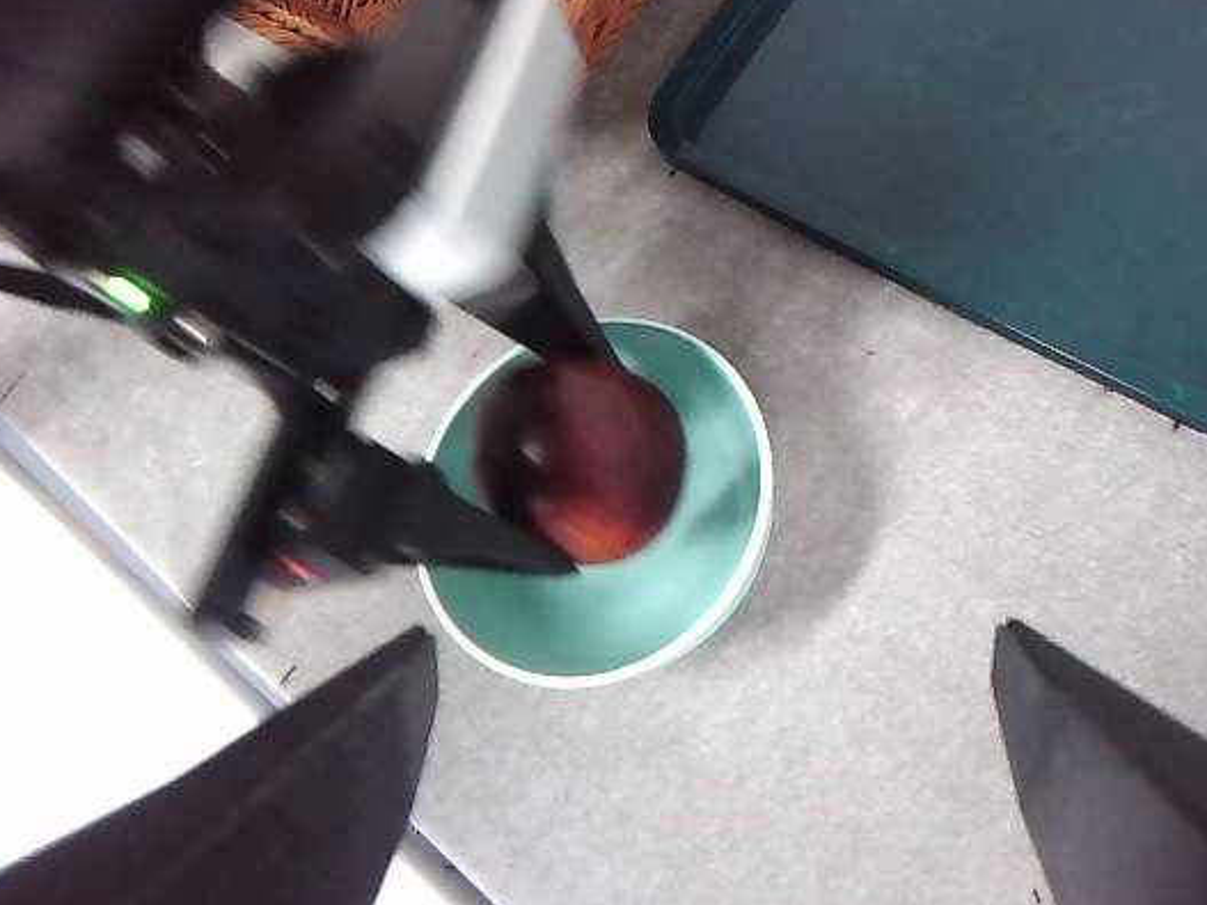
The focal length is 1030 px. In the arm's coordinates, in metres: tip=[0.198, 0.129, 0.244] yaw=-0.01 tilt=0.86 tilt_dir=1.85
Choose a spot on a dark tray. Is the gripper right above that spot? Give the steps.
Dark tray: pixel (1063, 140)
Spot straight below the gripper: (939, 803)
Offset right in the picture ≈ 0.066 m
Offset up in the picture ≈ 0.224 m
Picture right, in the arm's axes = (cos(yaw), sin(yaw)) = (cos(-0.01), sin(-0.01)) = (1.000, -0.010)
Picture up, in the arm's axes = (-sin(yaw), cos(yaw)) = (0.010, 1.000)
Move = offset right × picture right + offset up × picture up = 0.066 × (1.000, -0.010) + 0.224 × (0.010, 1.000) = (0.068, 0.223) m
Target = tip + move = (0.198, 0.129) + (0.068, 0.223) = (0.266, 0.352) m
Length of the move = √(0.068² + 0.223²) = 0.233 m
Lined up (within 0.02 m)? 0.233 ≥ 0.02, so no
